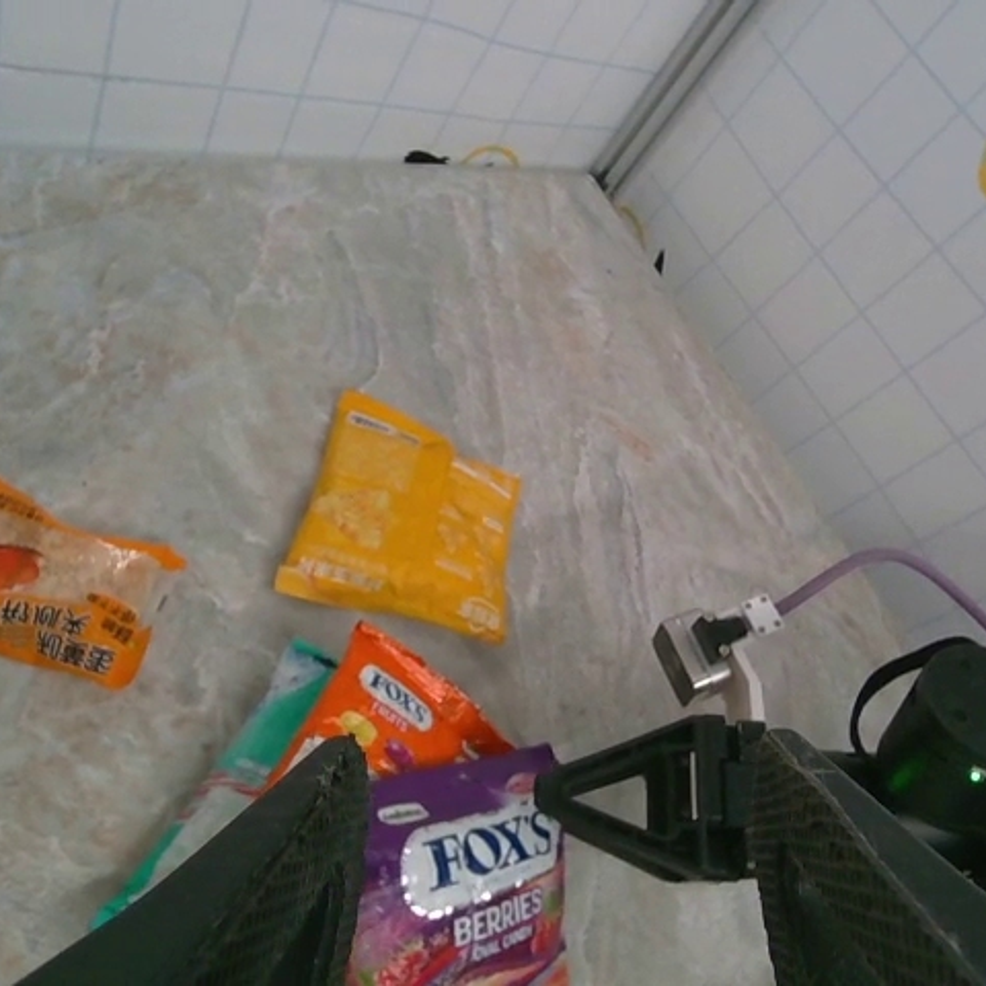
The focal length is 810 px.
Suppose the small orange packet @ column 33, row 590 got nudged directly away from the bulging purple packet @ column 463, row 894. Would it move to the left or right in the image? Left
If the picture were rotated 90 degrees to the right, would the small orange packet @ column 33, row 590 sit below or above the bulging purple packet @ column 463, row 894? Above
